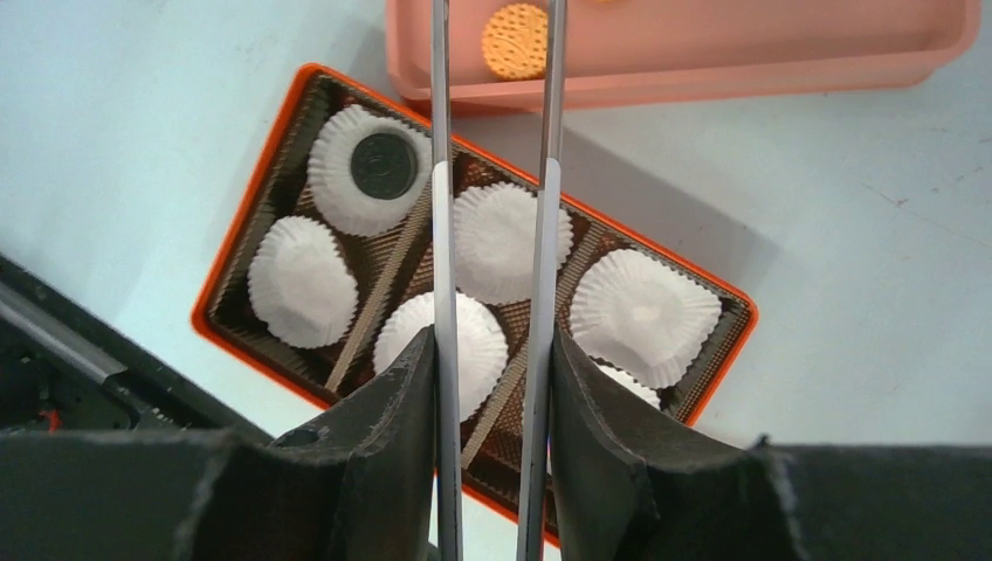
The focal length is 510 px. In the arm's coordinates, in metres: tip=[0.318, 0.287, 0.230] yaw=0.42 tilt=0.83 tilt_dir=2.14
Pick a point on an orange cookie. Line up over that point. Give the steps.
Orange cookie: pixel (515, 35)
Going straight down, the gripper lands at: (541, 282)
Offset right in the picture ≈ -0.015 m
Offset up in the picture ≈ 0.159 m
Picture right, in the arm's axes = (cos(yaw), sin(yaw)) = (cos(0.42), sin(0.42)) = (0.913, 0.408)
Picture up, in the arm's axes = (-sin(yaw), cos(yaw)) = (-0.408, 0.913)
Move = offset right · picture right + offset up · picture up = -0.015 · (0.913, 0.408) + 0.159 · (-0.408, 0.913) = (-0.079, 0.139) m
Target = tip + move = (0.318, 0.287) + (-0.079, 0.139) = (0.239, 0.426) m
Length of the move = √((-0.079)² + 0.139²) = 0.160 m
Lined up before the move (within 0.02 m)? 0.160 ≥ 0.02, so no
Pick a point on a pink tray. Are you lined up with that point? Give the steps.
Pink tray: pixel (655, 49)
Going straight down, the gripper lands at: (541, 282)
Offset right in the picture ≈ 0.074 m
Offset up in the picture ≈ 0.154 m
Picture right, in the arm's axes = (cos(yaw), sin(yaw)) = (cos(0.42), sin(0.42)) = (0.913, 0.408)
Picture up, in the arm's axes = (-sin(yaw), cos(yaw)) = (-0.408, 0.913)
Move = offset right · picture right + offset up · picture up = 0.074 · (0.913, 0.408) + 0.154 · (-0.408, 0.913) = (0.005, 0.171) m
Target = tip + move = (0.318, 0.287) + (0.005, 0.171) = (0.323, 0.458) m
Length of the move = √(0.005² + 0.171²) = 0.171 m
Lined up (within 0.02 m)? 0.171 ≥ 0.02, so no
